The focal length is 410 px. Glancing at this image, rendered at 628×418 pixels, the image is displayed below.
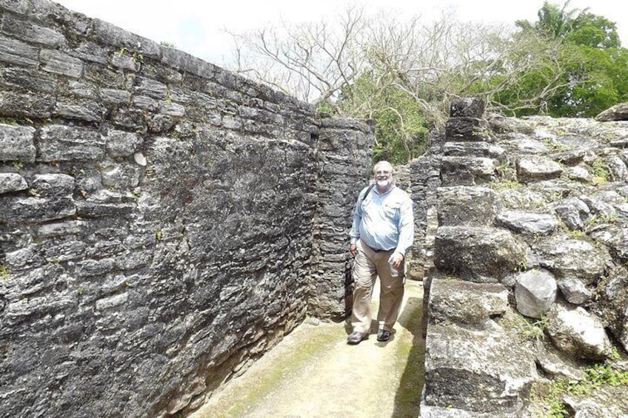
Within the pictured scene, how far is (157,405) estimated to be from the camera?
117 inches

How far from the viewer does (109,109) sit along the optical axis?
2404mm

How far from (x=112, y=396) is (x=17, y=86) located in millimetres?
1915

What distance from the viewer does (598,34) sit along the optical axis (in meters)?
21.1

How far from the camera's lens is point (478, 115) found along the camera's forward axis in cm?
347

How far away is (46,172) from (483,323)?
2478 millimetres

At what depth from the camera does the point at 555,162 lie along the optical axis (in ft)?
10.3

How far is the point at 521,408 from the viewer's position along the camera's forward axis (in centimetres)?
189

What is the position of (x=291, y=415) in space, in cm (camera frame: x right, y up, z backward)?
(-19, -172, -339)

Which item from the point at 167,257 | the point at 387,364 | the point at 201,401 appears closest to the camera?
the point at 167,257

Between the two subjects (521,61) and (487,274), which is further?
(521,61)

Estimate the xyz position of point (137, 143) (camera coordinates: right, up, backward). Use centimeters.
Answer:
(-112, 42, -259)

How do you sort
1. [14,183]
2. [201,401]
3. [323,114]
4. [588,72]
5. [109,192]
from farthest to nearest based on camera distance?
[588,72]
[323,114]
[201,401]
[109,192]
[14,183]

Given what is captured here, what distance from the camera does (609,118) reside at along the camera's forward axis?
161 inches

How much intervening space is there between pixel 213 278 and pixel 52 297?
4.45ft

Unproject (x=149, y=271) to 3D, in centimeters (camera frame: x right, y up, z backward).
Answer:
(-112, -43, -278)

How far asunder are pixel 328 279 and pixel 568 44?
20.7 metres

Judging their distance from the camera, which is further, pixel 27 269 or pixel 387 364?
pixel 387 364

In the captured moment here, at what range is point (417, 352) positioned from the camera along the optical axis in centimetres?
445

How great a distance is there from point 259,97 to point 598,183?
285 centimetres

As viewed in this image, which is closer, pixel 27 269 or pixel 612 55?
pixel 27 269

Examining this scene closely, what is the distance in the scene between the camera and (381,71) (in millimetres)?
18719

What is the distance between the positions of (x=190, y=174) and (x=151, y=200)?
399mm
